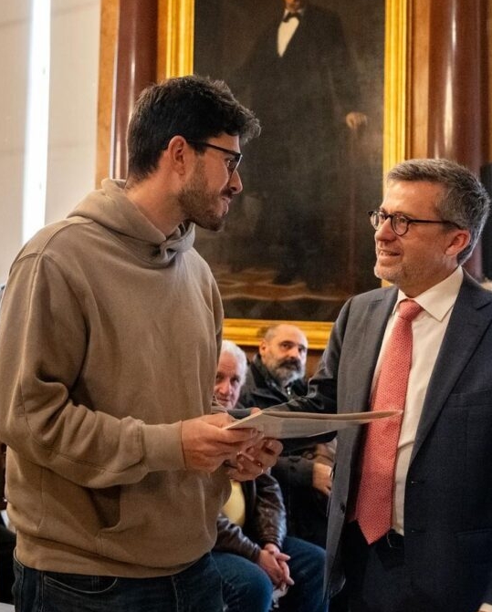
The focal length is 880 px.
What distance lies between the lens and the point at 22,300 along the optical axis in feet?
5.09

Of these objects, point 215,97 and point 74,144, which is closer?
point 215,97

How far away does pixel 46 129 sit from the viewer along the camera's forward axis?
863cm

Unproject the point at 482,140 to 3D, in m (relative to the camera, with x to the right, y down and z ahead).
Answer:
(1.41, -0.98, 5.15)

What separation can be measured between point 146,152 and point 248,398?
2.31m

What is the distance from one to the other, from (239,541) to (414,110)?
10.9 feet

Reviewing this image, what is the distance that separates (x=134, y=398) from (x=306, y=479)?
7.27 feet

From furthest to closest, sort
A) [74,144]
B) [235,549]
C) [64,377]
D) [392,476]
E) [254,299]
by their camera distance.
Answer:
[74,144] → [254,299] → [235,549] → [392,476] → [64,377]

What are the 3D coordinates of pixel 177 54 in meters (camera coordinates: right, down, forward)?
(-0.53, -1.94, 6.72)

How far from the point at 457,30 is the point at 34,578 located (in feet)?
14.6

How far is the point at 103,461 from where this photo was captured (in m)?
1.51

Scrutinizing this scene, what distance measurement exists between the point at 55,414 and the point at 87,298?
20 cm

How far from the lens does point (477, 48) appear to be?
513cm

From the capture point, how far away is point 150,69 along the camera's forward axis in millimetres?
6809

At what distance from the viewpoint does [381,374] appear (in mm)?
1961

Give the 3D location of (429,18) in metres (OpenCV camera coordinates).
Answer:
(1.15, -1.80, 5.39)

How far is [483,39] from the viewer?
204 inches

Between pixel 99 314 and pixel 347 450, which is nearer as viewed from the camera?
pixel 99 314

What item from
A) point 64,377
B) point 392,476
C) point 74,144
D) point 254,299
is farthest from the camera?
point 74,144

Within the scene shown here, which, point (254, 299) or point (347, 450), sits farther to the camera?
point (254, 299)

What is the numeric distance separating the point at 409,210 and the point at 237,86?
468 centimetres

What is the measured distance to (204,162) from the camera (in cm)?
168

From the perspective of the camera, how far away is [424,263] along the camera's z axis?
1.93m
